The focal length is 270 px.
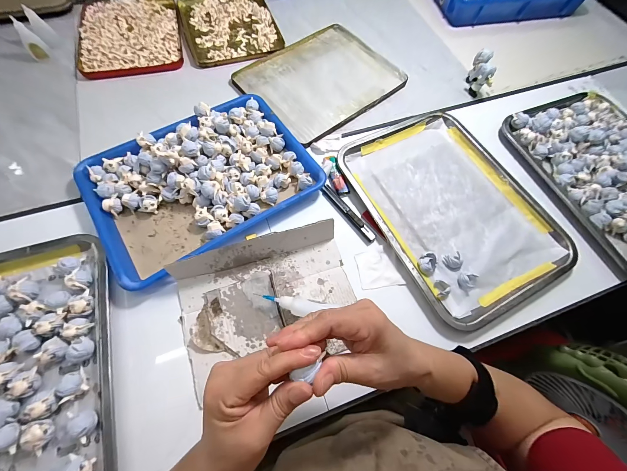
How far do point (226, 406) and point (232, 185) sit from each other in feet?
1.011

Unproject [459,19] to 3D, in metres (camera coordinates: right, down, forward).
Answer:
(0.338, -0.498, 0.614)

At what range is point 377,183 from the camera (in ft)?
1.487

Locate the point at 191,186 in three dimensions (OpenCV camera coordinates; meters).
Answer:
(-0.177, -0.071, 0.385)

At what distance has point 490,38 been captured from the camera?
1.991 feet

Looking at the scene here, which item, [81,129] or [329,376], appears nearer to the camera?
[329,376]

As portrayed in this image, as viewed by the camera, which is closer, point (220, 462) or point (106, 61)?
point (220, 462)

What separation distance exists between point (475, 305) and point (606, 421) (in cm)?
25.8

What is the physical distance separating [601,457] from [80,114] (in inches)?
32.09

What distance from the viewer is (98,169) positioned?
40.9cm

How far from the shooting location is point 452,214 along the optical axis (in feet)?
1.417

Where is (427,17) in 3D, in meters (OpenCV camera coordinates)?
(0.270, -0.515, 0.628)

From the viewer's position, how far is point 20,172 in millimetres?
428

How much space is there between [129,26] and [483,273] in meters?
0.833

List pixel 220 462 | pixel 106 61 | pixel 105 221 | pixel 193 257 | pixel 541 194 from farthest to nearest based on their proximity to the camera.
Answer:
pixel 106 61, pixel 541 194, pixel 105 221, pixel 193 257, pixel 220 462

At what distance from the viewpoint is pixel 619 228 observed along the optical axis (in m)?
0.386

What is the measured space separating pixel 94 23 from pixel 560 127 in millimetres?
930

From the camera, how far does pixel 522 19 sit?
633 millimetres

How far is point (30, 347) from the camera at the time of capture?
0.320m

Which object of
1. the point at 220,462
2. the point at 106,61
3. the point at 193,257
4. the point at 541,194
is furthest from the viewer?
the point at 106,61

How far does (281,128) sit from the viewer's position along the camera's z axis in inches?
18.10

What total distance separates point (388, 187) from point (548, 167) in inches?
10.94

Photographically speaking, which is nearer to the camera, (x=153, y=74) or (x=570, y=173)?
(x=570, y=173)
